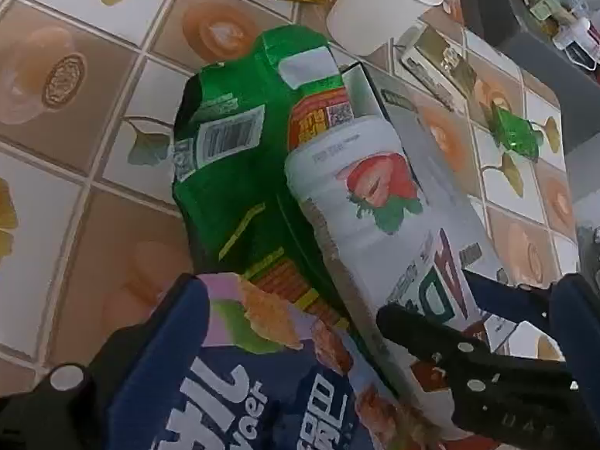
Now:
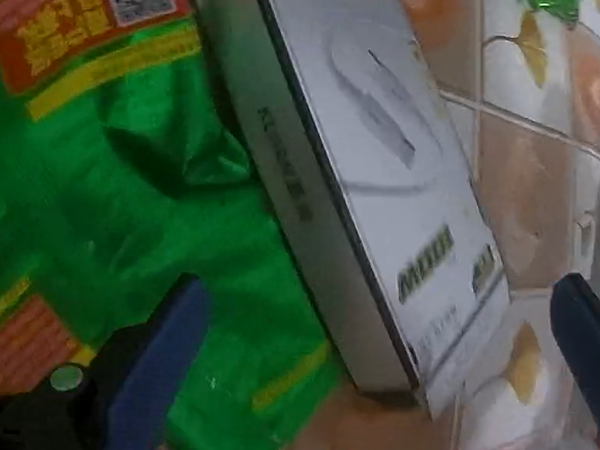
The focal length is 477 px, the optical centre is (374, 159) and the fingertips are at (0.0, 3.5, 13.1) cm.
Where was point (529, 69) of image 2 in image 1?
[512, 185]
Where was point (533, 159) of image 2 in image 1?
[525, 237]
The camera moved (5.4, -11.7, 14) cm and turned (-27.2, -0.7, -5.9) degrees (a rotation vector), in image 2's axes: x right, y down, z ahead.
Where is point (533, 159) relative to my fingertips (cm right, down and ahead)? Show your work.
Same point in image 1: (525, 237)
Lens distortion: small
With the camera's turn undone = (525, 237) rotated by (27.2, 0.7, 5.9) degrees = (539, 22)
Parallax in y = 22 − 159 = -137 px
Pixels from centre = 22 − 159 = -137 px
Depth = (focal length × move down − pixels from centre × move ahead) ÷ parallax = (477 × (-11.7) − (-137) × 14) ÷ (-137) = (-5580.9 − (-1918)) ÷ (-137) = -3662.9 ÷ (-137) = 26.7 cm
Right of the camera ≈ 9.3 cm
Down from the camera ≈ 0.0 cm
From the fingertips = (right, down, depth) − fingertips = (9.3, 0.0, 26.7) − (0.0, 3.5, 13.1) = (9.3, -3.5, 13.6) cm
Is that point where the fingertips would close? no
